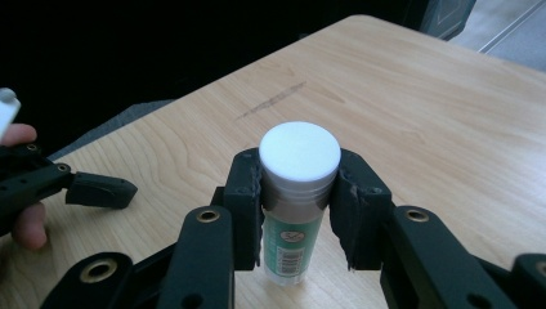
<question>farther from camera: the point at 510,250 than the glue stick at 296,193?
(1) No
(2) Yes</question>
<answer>(2) Yes</answer>
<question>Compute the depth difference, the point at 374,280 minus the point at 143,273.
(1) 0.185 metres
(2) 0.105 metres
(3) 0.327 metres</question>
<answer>(2) 0.105 metres</answer>
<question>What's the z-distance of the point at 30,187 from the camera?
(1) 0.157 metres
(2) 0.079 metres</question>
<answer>(1) 0.157 metres</answer>
